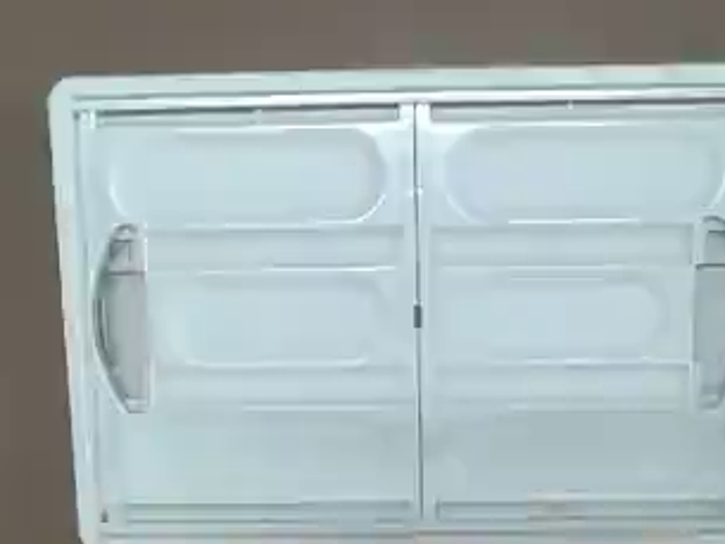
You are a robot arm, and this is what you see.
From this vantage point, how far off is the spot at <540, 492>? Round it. 0.54 m.
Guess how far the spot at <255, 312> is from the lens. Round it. 0.55 m.
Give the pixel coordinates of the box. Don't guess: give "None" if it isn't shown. <419, 310>
